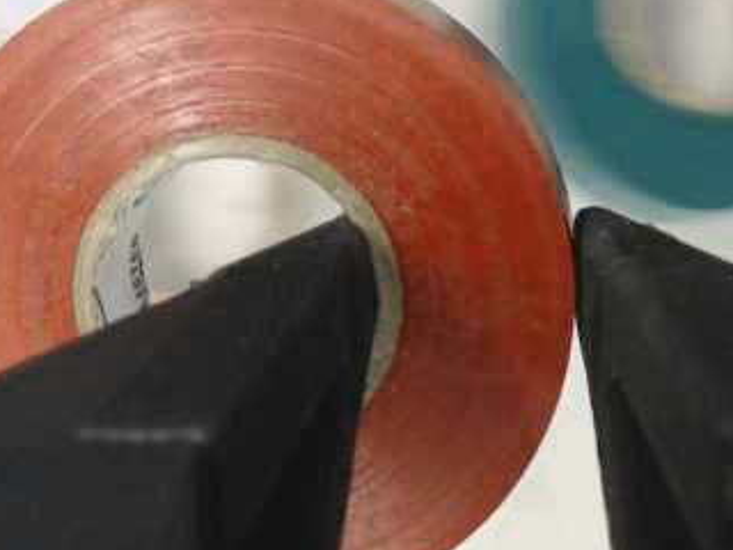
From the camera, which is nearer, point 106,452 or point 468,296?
point 106,452

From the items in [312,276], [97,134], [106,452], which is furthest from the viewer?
[97,134]

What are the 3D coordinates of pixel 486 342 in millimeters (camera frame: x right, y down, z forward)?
(13, 7, 157)

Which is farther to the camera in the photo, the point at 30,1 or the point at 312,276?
the point at 30,1

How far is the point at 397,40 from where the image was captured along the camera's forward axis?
0.153m

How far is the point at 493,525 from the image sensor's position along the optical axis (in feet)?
0.845

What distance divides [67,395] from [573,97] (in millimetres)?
165

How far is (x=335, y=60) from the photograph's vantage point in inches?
6.04

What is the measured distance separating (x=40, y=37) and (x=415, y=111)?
0.039m

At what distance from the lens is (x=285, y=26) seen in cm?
15.3

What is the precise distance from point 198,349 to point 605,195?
0.167 m

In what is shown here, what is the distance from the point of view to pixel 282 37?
153mm

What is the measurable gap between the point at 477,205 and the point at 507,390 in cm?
2.0

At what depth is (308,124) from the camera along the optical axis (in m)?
0.155

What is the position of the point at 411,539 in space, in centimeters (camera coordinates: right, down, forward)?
(0.5, 2.8, 16.2)

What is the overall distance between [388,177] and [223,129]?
1.8 cm

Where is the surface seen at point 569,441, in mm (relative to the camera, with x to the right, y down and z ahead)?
(35, 29, 261)

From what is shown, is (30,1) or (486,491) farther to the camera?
(30,1)

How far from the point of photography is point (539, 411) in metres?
0.158

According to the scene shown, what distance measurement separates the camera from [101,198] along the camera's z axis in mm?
157

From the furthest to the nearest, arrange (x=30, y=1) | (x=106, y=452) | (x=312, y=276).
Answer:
(x=30, y=1) > (x=312, y=276) > (x=106, y=452)

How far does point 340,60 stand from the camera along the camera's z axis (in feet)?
0.503
